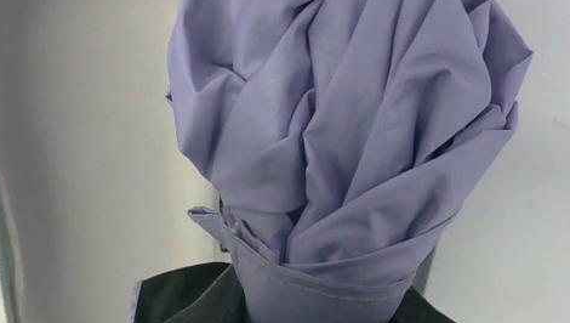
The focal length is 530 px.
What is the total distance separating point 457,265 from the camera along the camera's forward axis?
0.762 feet

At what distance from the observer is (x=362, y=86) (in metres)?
0.093

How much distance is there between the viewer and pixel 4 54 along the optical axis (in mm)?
187

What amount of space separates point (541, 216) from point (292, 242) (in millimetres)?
170

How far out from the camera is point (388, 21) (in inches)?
3.63

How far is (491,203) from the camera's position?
0.222m

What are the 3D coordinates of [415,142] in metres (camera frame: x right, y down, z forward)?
(0.023, -0.003, 0.093)

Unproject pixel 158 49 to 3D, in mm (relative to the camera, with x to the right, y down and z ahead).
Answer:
(-43, -38, 189)

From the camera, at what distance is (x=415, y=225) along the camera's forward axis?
9.6cm

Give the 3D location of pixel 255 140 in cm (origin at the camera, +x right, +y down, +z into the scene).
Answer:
(-0.5, -0.4, 9.9)

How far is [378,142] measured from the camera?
0.305 ft

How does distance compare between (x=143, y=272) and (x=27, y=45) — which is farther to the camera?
(x=143, y=272)

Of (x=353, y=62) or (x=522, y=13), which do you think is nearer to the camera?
(x=353, y=62)

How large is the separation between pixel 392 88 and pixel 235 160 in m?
0.032

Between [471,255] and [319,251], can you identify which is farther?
[471,255]

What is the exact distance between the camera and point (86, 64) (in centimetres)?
19.0

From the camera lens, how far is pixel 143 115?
0.648 feet

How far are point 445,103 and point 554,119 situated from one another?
0.145 m

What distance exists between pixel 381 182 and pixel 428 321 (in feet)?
0.089

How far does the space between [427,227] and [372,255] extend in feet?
0.037

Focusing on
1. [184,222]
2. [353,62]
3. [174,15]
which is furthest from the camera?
[184,222]

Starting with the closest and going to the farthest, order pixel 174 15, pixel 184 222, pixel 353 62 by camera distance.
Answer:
pixel 353 62 < pixel 174 15 < pixel 184 222
